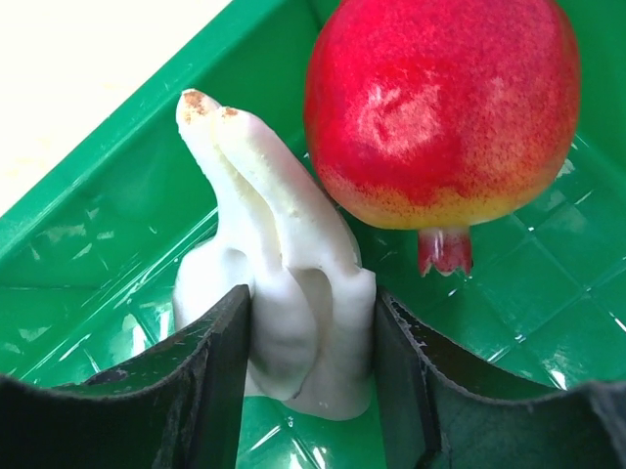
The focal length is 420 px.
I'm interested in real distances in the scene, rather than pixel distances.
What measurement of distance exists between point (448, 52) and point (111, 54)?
17.1 cm

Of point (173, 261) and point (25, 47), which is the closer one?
point (173, 261)

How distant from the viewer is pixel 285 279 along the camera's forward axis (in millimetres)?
118

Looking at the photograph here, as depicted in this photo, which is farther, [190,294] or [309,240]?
[190,294]

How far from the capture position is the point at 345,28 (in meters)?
0.099

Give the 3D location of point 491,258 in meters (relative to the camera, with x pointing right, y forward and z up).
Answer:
(0.061, 0.143, -0.008)

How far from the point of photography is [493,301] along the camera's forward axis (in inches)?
5.55

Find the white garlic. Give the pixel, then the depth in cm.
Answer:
(301,264), 11.5 cm

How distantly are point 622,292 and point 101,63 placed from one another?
0.761ft

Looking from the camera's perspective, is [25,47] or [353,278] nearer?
[353,278]

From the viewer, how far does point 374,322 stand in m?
0.128

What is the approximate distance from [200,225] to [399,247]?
0.079 meters

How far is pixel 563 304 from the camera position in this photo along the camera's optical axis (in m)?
0.135

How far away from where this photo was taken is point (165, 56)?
0.191m

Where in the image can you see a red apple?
(442, 107)

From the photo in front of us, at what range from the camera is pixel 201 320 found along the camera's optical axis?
10.8cm

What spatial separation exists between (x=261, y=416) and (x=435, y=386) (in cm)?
10.5

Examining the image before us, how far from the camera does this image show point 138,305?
6.76 inches

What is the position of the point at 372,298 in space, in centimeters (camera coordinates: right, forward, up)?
(1.6, 11.7, -1.8)
